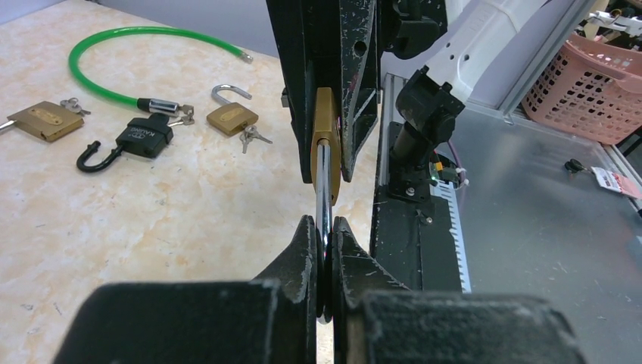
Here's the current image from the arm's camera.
Input: How much distance lies between the black padlock at (x=140, y=140) and the spot at (x=58, y=262), point to point?
Output: 172 mm.
Input: From the camera's point of view, which is nearer: the spot at (x=505, y=93) or the spot at (x=119, y=318)?
Output: The spot at (x=119, y=318).
Input: Which is at a greater distance from the camera, the black padlock at (x=140, y=140) or the spot at (x=176, y=74)?
Output: The spot at (x=176, y=74).
Input: From where this photo was taken, how far away is the spot at (x=58, y=262)?
Output: 322 mm.
Input: Compute the depth of the spot at (x=515, y=309) in camera coordinates.
Output: 32 mm.
